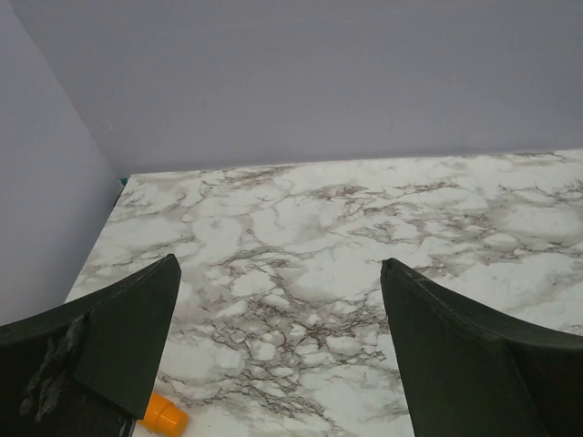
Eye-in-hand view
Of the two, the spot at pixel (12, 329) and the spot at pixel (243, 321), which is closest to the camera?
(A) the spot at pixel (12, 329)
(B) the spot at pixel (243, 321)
A
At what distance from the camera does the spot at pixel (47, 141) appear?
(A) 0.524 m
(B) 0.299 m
A
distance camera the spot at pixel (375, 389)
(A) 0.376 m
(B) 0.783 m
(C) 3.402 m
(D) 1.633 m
A
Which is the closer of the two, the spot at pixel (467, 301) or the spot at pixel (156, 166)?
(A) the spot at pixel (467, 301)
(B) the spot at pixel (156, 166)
A
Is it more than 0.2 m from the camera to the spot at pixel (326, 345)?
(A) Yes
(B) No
A
